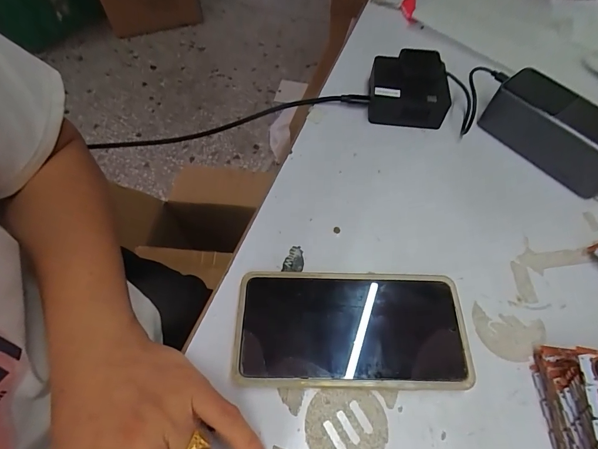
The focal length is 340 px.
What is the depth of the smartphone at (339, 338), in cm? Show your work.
Opposite edges: (235, 329), (466, 334)
Actual size across the view ~ 17.3 cm
Apparent size = sqrt((466 - 235)**2 + (334 - 329)**2) = 231 px
Depth = focal length * actual size / apparent size = 340 * 17.3 / 231 = 25.5 cm
